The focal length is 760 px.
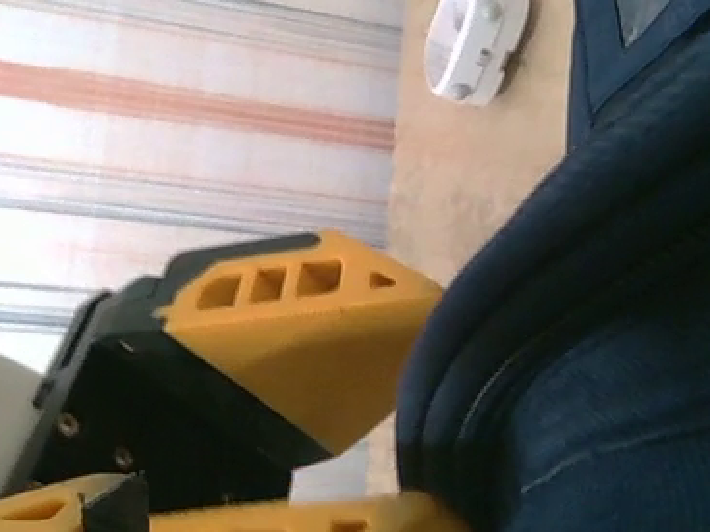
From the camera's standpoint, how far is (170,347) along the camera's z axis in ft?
0.549

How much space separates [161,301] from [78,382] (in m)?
0.025

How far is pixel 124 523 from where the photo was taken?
0.291 feet

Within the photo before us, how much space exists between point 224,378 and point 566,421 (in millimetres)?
96

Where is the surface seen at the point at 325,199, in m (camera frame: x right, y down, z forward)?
(-0.031, -0.070, 0.794)

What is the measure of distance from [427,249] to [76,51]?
0.387m

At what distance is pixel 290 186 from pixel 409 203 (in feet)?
0.488

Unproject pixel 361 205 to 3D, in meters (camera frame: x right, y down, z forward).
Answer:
(0.007, -0.065, 0.804)

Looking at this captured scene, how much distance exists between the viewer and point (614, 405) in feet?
0.286

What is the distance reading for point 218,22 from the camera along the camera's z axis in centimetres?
75.8

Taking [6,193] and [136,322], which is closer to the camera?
[136,322]

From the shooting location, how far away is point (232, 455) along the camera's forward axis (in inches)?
7.50

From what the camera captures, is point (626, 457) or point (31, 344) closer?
point (626, 457)

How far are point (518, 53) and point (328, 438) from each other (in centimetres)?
40.2

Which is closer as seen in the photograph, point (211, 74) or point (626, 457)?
point (626, 457)

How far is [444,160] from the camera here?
62.8cm

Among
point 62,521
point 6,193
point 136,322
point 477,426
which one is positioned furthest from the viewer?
point 6,193

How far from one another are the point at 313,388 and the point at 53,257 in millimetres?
616

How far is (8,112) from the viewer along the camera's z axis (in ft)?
2.308

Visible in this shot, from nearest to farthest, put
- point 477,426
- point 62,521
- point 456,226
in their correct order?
1. point 62,521
2. point 477,426
3. point 456,226

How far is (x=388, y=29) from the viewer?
80.4 cm

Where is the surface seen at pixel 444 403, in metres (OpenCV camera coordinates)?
(0.013, 0.020, 0.109)

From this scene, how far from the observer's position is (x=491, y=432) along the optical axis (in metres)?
0.108
